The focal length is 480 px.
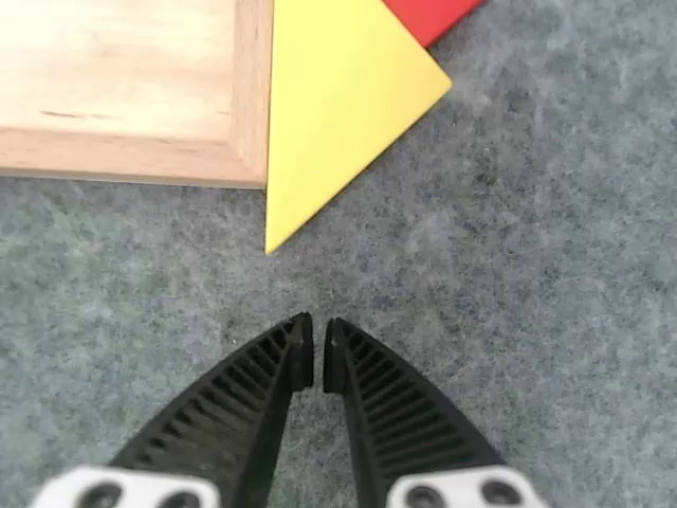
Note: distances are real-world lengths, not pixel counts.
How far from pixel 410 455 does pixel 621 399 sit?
102 mm

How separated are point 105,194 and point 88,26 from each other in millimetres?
45

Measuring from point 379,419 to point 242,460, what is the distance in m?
0.027

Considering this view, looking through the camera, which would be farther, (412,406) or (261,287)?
(261,287)

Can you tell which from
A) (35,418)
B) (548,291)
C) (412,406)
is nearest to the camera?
(412,406)

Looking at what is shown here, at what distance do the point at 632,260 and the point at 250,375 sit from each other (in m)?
0.126

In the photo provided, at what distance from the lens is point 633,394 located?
151mm

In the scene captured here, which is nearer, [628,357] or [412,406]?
[412,406]

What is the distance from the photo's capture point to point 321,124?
4.98 inches

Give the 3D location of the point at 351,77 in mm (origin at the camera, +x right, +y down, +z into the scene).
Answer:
(5, -45, 128)

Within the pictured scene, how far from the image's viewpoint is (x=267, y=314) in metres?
0.133

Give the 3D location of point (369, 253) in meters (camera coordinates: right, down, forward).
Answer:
(0.011, 0.001, 0.139)

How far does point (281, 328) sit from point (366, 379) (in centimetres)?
2.5

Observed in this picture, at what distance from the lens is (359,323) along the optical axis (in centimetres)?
13.7

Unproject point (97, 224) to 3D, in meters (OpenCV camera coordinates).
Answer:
(-0.062, -0.006, 0.127)

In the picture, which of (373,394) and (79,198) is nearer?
(373,394)

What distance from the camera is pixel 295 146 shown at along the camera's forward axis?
12.6 cm

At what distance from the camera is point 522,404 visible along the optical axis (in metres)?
0.144

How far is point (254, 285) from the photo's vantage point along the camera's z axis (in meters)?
0.133

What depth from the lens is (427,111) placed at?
144mm

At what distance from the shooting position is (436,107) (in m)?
0.145

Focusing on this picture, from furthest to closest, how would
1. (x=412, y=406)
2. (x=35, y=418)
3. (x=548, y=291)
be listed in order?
1. (x=548, y=291)
2. (x=35, y=418)
3. (x=412, y=406)

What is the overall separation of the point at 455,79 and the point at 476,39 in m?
0.015
